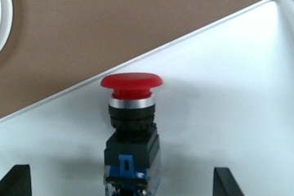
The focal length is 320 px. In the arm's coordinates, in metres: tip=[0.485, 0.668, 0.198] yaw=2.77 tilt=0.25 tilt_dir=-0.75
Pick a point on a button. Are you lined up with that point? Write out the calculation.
Button: at (130, 133)
Going straight down, the gripper lands at: (140, 156)
Error right in the picture ≈ -0.009 m
Error up in the picture ≈ 0.012 m
Picture right, in the arm's axes = (cos(yaw), sin(yaw)) = (cos(2.77), sin(2.77)) = (-0.932, 0.363)
Picture up, in the arm's axes = (-sin(yaw), cos(yaw)) = (-0.363, -0.932)
Move = error right × picture right + error up × picture up = -0.009 × (-0.932, 0.363) + 0.012 × (-0.363, -0.932) = (0.004, -0.014) m
Goal = tip + move = (0.485, 0.668) + (0.004, -0.014) = (0.489, 0.654) m
Length of the move = √(0.004² + (-0.014)²) = 0.015 m
Lined up (within 0.02 m)? 0.015 < 0.02, so yes
